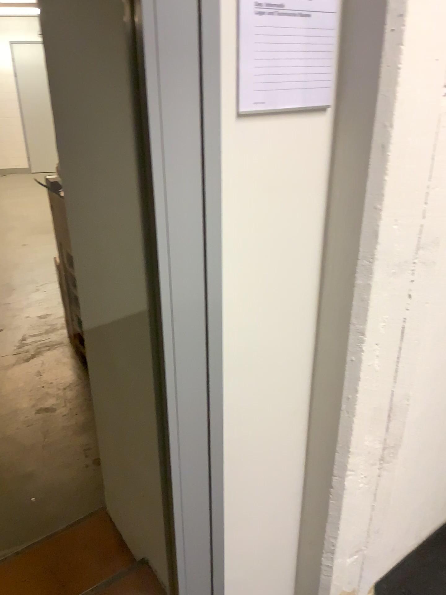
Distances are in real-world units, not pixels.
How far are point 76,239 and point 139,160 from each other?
77cm

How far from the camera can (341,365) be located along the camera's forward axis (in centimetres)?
113

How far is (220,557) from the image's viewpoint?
126 centimetres

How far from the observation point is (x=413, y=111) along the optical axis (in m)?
0.93

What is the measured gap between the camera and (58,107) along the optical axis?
4.42 ft

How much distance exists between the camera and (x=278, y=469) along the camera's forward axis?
128cm

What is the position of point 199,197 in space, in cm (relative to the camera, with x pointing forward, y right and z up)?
(85, -4, 16)

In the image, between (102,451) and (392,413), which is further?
(102,451)

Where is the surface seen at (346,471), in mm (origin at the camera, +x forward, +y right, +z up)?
(1273, 319, -465)

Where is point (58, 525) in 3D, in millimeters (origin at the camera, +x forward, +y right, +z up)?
(2221, -736, -1051)

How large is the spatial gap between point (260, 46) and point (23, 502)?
2.31 metres

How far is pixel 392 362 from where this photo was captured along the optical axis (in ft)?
3.92

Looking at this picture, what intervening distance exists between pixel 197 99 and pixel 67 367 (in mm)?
2873

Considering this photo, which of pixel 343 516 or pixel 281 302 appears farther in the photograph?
pixel 343 516

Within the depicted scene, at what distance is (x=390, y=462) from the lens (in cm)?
145

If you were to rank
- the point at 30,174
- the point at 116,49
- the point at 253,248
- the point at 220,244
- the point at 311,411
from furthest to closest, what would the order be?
the point at 30,174 > the point at 311,411 > the point at 116,49 > the point at 253,248 > the point at 220,244

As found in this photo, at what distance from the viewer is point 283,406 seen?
121 cm

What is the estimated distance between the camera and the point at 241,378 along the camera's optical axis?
3.53ft

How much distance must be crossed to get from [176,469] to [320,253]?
0.55 m

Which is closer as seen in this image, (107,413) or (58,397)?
(107,413)

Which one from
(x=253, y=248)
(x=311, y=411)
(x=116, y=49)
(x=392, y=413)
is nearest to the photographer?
(x=253, y=248)

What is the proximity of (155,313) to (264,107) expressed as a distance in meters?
0.41

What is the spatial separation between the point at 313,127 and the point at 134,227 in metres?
0.47
